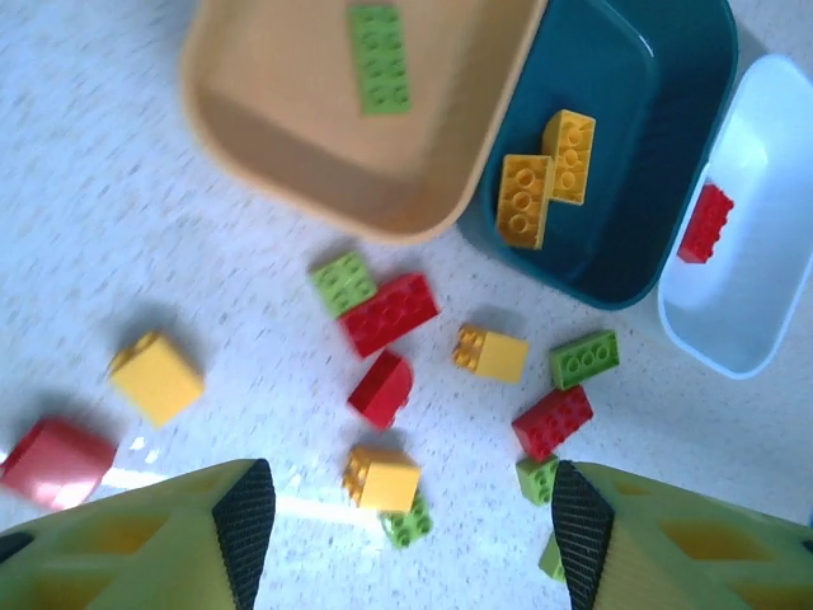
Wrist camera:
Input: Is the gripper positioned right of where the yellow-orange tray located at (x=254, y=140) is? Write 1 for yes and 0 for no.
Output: 1
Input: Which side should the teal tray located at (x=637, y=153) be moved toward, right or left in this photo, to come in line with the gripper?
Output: left
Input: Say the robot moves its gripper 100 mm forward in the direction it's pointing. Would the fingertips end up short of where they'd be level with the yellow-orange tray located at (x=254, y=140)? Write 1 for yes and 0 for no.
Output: 1
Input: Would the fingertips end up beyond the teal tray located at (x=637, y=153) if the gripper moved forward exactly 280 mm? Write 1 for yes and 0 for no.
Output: 0
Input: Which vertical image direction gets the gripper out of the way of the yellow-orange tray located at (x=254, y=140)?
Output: down
